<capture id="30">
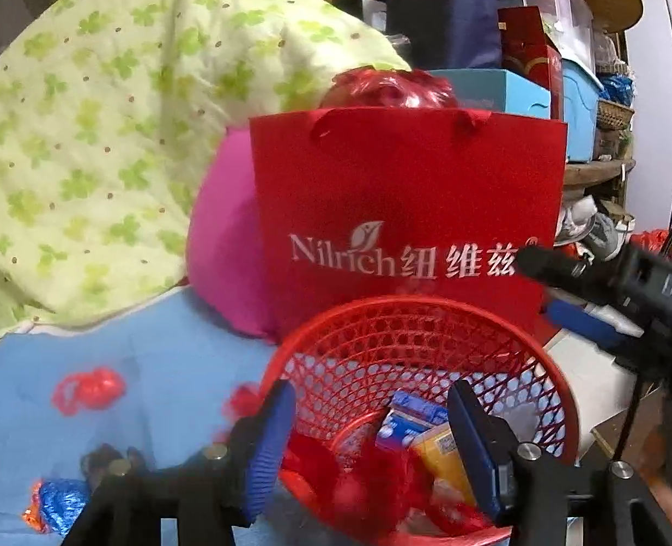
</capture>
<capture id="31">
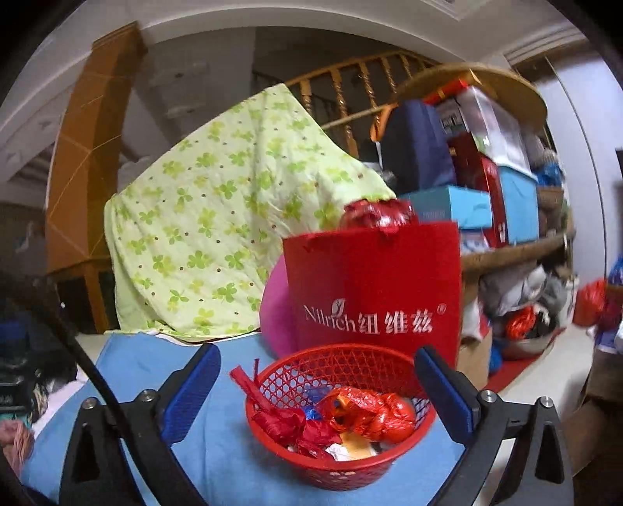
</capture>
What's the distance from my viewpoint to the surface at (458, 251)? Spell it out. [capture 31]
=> thirty-one centimetres
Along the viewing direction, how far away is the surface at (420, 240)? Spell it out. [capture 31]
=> thirty-three centimetres
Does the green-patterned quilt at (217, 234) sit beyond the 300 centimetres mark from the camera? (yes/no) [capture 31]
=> no
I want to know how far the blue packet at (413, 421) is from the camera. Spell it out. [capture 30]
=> twenty-nine centimetres
